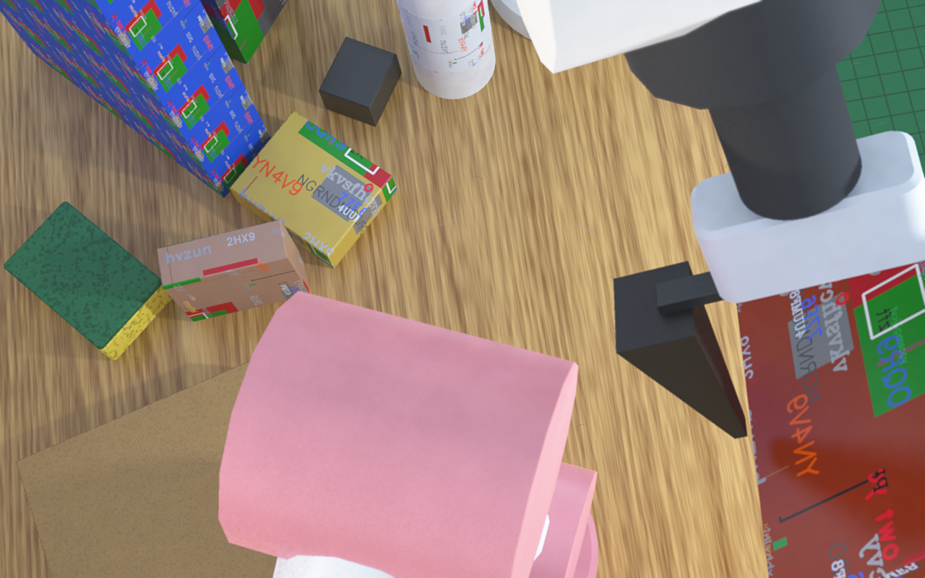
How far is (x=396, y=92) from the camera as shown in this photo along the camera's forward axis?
1026 millimetres

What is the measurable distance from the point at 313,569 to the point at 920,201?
0.248 meters

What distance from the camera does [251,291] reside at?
3.120ft

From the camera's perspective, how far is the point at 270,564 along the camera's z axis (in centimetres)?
89.1

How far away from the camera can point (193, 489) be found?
912mm

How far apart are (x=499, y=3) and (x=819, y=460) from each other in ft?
1.715

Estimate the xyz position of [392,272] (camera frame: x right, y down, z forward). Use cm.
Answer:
(-4.9, -1.1, 98.0)

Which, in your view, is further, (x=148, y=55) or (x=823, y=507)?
(x=148, y=55)

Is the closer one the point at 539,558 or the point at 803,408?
the point at 803,408

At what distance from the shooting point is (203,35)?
85.8 cm

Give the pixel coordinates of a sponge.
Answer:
(89, 280)

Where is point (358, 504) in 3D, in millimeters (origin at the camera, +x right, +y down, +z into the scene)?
(-33, 70, 453)

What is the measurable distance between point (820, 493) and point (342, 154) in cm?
50.0

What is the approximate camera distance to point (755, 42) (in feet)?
1.370

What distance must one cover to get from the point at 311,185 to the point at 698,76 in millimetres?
576

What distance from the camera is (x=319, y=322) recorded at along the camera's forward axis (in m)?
0.476

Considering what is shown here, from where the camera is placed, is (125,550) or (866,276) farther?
(125,550)

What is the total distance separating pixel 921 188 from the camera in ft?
1.619
